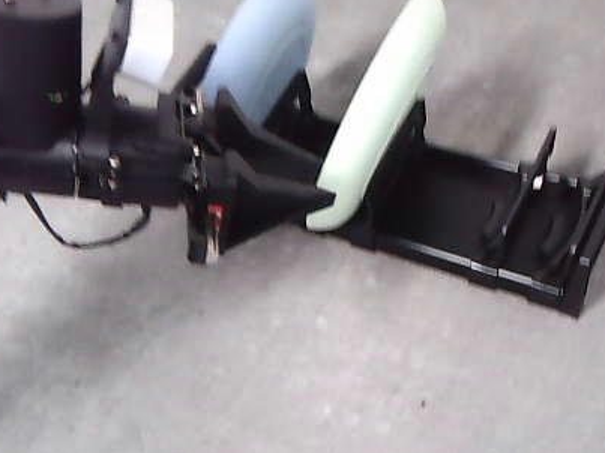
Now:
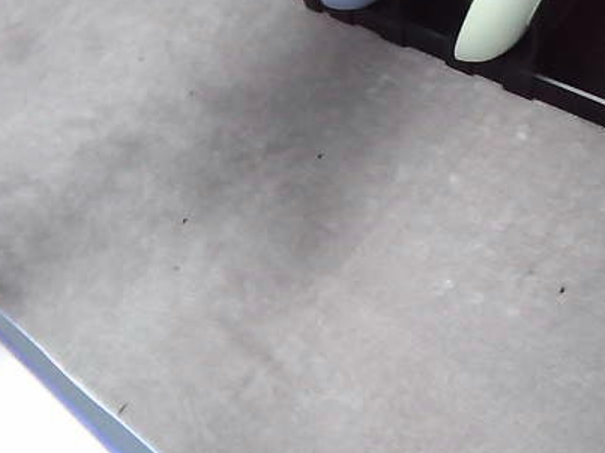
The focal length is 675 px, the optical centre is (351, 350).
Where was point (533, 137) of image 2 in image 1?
[380, 281]
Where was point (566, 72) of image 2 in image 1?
[399, 229]
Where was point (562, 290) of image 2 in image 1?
[422, 404]
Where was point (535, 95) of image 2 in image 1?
[377, 248]
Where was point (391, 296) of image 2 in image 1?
[279, 427]
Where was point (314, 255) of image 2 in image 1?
[205, 400]
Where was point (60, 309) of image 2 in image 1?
out of view
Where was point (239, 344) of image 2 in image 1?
out of view
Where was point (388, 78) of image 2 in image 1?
[254, 243]
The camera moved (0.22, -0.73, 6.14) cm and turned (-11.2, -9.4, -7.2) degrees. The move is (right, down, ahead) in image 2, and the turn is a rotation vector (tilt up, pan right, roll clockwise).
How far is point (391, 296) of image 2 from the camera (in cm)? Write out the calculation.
Match in image 1: (279, 427)
Lens distortion: small
Without the rotation = (279, 427) rotated by (11.2, 9.4, 7.2) degrees = (389, 292)
Shift in y = 292 - 296 = -4 px, too small to triangulate
Estimated depth ≈ 47.9 cm
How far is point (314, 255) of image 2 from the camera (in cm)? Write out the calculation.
Match in image 1: (205, 400)
Lens distortion: small
Without the rotation = (205, 400) rotated by (11.2, 9.4, 7.2) degrees = (321, 256)
Shift in x = 321 - 314 = 7 px, too small to triangulate
Estimated depth ≈ 50.5 cm
